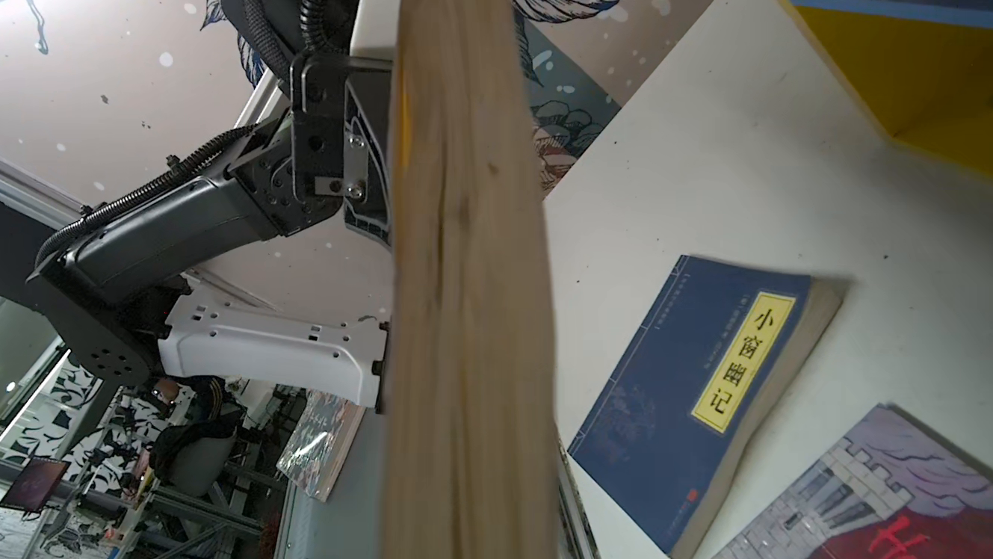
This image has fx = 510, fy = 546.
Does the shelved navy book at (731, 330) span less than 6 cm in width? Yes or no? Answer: no
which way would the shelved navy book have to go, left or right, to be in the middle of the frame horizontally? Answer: left
